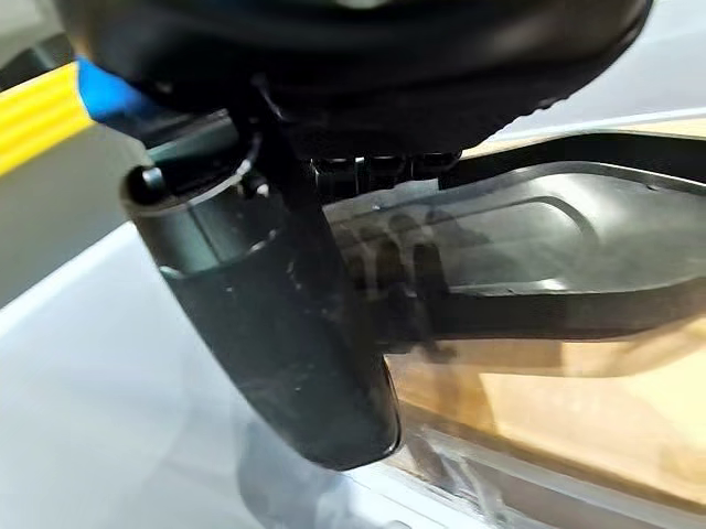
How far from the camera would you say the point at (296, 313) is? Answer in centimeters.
Maybe 6.1 centimeters.
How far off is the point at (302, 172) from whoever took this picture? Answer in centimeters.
The depth is 6.2 centimeters.
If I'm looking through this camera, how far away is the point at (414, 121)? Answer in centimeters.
About 6.2 centimeters from the camera.
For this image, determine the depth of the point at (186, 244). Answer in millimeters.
Close to 51 millimeters.
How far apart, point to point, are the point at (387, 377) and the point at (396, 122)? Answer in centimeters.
Looks like 5.7 centimeters.
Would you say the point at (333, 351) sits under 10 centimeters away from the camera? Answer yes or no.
Yes
